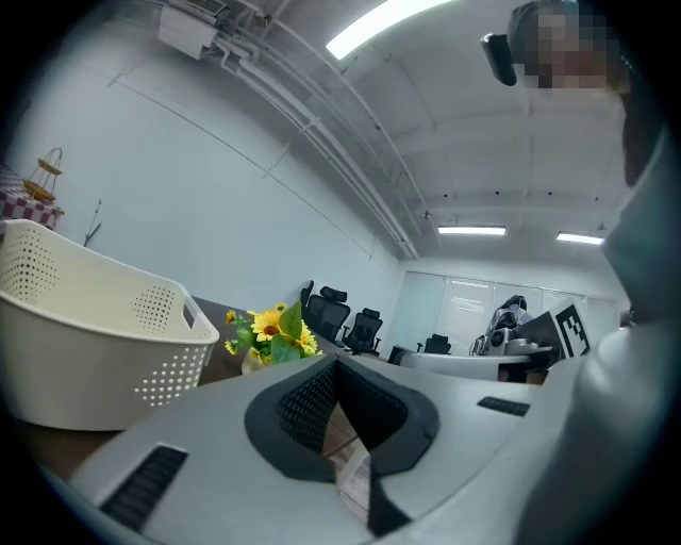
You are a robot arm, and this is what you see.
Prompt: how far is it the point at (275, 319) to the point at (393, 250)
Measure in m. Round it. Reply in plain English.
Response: The distance of the point at (275, 319) from the point at (393, 250) is about 3.7 m.

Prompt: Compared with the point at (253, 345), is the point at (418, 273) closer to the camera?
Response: no

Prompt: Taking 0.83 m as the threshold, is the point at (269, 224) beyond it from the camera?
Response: yes

